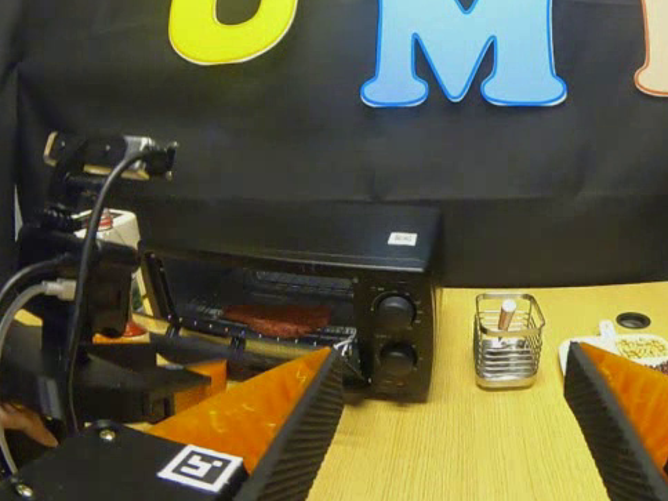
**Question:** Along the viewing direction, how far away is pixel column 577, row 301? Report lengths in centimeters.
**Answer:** 62.0

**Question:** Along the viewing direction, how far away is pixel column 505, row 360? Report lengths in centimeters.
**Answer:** 45.3

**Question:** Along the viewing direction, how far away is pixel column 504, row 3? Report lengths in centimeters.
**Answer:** 55.5

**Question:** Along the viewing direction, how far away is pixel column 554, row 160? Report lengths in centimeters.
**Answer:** 61.6

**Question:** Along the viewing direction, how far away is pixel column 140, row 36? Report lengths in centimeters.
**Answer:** 75.5

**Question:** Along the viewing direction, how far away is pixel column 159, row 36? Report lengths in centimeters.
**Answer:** 74.3

